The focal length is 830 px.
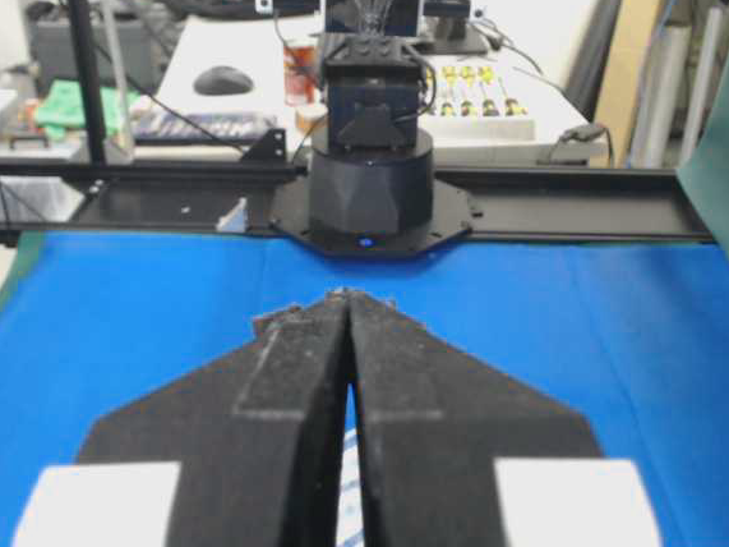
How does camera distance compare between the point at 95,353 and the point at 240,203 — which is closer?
the point at 95,353

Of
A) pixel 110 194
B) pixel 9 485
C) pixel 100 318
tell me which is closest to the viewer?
pixel 9 485

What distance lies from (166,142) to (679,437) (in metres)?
0.80

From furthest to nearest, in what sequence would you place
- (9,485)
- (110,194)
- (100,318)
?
1. (110,194)
2. (100,318)
3. (9,485)

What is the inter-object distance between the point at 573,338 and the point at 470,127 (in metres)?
0.59

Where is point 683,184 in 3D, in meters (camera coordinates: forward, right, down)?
(0.905, 0.347, -0.097)

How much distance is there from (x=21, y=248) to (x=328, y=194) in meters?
0.29

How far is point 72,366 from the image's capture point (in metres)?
0.62

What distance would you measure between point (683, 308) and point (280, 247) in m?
0.36

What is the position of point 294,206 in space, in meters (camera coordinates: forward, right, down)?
(0.852, -0.072, -0.069)

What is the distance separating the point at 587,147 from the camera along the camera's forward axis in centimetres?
117.1

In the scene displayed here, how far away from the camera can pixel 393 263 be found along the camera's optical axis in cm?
76.4

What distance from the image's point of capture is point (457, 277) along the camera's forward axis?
0.74m

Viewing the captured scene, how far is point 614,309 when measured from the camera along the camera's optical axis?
27.38 inches

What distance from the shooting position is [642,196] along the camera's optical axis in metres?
0.92

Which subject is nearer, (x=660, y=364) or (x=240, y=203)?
(x=660, y=364)

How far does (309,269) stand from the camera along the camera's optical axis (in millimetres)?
756

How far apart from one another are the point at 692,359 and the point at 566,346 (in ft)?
0.31

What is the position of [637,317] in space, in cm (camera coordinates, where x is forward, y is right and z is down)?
(68.5, 22.5, 3.6)

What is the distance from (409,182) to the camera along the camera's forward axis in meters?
0.78

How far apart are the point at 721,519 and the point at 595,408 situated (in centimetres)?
11.5

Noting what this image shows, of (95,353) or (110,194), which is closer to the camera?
(95,353)

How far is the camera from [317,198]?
2.676 feet
